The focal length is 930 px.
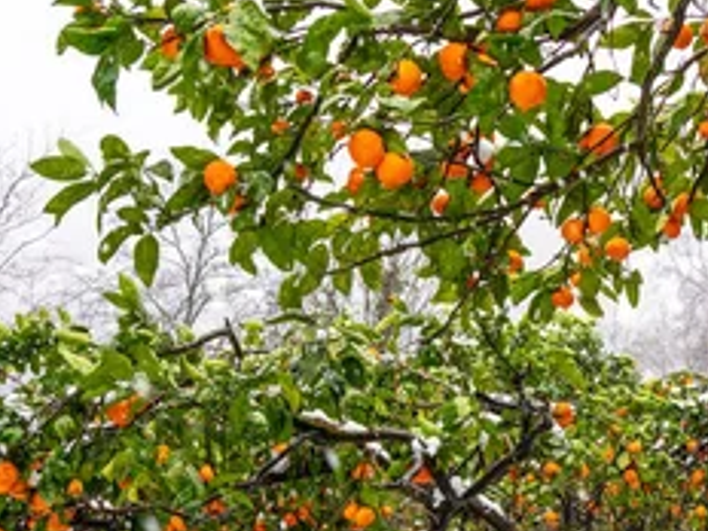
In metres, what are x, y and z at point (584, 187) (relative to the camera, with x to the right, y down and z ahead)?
(0.41, -0.14, 1.62)

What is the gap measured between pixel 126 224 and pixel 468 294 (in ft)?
2.10

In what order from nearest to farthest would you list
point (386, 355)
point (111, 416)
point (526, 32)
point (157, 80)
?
point (526, 32)
point (157, 80)
point (111, 416)
point (386, 355)

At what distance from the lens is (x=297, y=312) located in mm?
2039

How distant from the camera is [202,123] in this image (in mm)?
1691

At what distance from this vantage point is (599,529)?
22.9ft

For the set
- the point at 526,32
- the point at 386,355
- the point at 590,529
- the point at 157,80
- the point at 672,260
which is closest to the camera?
the point at 526,32

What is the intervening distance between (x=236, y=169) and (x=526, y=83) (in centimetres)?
49

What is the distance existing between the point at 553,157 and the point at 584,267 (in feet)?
1.67

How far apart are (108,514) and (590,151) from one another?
216 cm

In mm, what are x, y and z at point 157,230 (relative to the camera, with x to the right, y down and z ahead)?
(-325, -53, 1651)

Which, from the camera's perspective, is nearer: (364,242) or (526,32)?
(526,32)

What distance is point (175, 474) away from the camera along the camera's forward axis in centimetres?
224

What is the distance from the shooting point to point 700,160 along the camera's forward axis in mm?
1836

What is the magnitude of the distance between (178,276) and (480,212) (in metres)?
20.9

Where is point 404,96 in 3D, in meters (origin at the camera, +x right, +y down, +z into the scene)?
(0.08, -0.24, 1.41)

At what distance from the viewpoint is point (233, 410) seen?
81.8 inches

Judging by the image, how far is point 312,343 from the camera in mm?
2109

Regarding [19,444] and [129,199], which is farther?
[19,444]

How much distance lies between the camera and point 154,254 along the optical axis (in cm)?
160

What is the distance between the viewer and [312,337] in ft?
7.08

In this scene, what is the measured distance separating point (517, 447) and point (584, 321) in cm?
259
